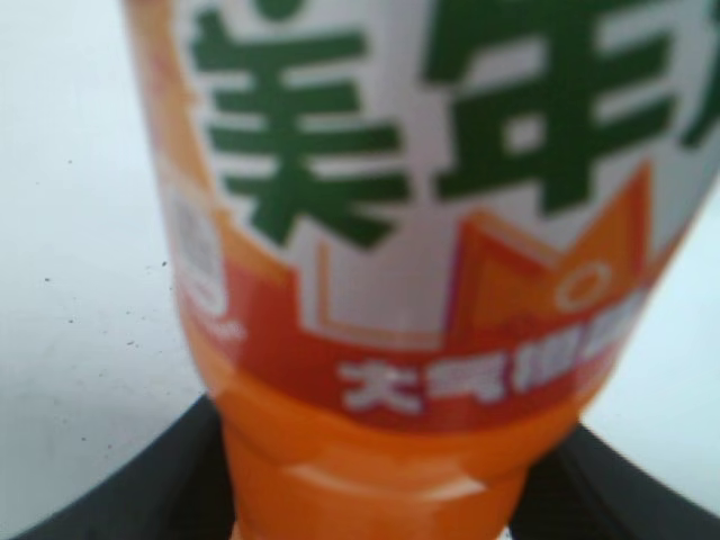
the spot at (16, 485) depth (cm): 16.7
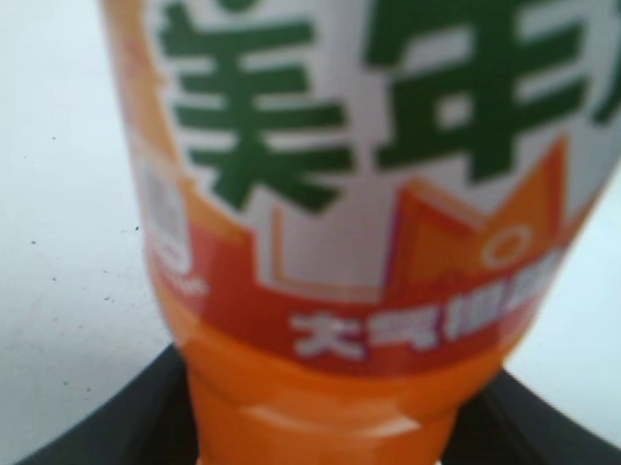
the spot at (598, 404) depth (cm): 19.2
